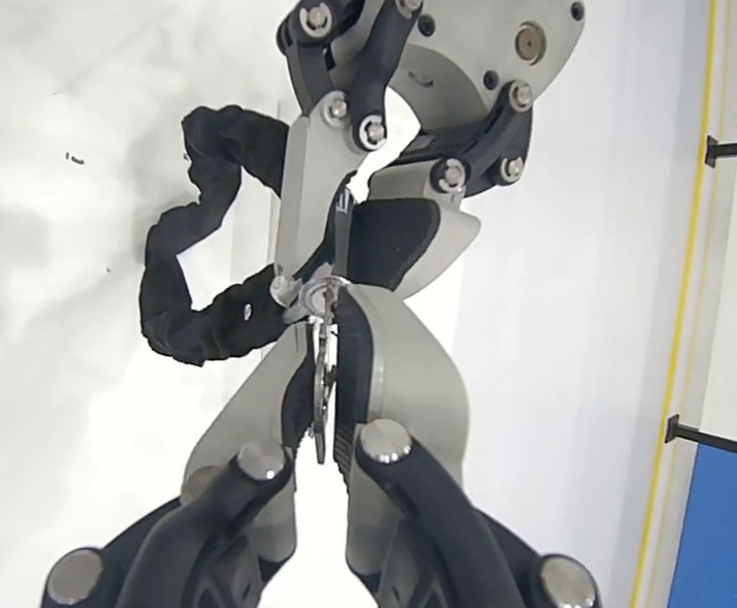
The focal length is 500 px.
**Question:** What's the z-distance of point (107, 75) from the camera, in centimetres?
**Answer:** 33.4 centimetres

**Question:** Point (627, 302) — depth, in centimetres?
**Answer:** 224.3 centimetres

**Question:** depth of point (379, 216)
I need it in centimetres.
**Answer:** 16.0 centimetres

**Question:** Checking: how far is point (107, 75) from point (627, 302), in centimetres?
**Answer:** 233.3 centimetres

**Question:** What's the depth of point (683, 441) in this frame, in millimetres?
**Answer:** 2906 millimetres

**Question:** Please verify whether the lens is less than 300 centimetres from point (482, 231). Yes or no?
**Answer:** yes

